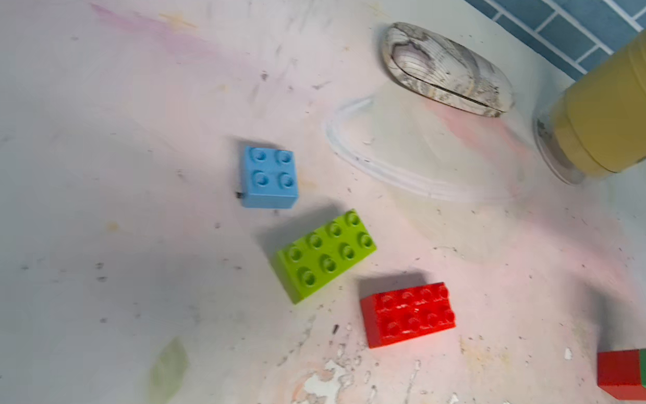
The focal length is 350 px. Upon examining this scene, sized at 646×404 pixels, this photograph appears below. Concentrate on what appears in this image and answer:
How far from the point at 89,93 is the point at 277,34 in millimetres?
141

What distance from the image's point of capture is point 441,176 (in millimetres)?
314

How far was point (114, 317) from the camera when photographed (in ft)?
0.627

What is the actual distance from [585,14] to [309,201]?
18.92 inches

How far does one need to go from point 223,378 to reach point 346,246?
0.097m

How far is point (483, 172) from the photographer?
33.9 centimetres

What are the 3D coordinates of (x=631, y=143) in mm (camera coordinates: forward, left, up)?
(316, -313, 56)

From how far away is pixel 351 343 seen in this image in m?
0.227

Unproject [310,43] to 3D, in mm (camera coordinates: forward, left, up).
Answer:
(316, 8, 128)

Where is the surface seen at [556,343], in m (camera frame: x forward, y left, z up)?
(0.292, -0.217, -0.123)

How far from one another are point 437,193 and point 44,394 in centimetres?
27.7

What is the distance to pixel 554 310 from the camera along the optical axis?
0.306 meters

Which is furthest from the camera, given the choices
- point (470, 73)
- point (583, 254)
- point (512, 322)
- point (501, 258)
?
point (583, 254)

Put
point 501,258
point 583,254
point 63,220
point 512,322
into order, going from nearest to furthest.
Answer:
1. point 63,220
2. point 512,322
3. point 501,258
4. point 583,254

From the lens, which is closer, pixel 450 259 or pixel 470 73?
pixel 450 259

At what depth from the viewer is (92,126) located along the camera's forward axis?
0.225 metres

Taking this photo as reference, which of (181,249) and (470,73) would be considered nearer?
(181,249)

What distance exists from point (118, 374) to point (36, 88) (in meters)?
0.154

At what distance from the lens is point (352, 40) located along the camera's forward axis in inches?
13.29

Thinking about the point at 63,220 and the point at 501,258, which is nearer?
the point at 63,220

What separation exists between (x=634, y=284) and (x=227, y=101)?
487mm

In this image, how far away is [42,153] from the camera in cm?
21.0

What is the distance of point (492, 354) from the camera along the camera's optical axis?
0.262 m
